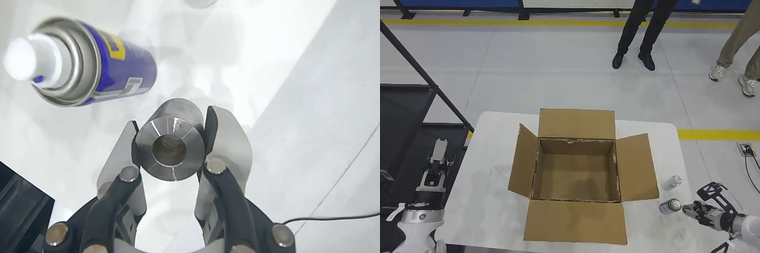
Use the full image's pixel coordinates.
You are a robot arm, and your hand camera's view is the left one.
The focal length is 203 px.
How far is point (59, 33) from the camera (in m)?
0.087
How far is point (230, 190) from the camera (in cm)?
7.8
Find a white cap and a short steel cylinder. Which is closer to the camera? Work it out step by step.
White cap: pixel (36, 59), depth ≈ 7.6 cm
Short steel cylinder: pixel (169, 143), depth ≈ 11.0 cm
Depths: 7.6 < 11.0
Closer to the camera: white cap
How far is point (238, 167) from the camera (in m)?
0.095
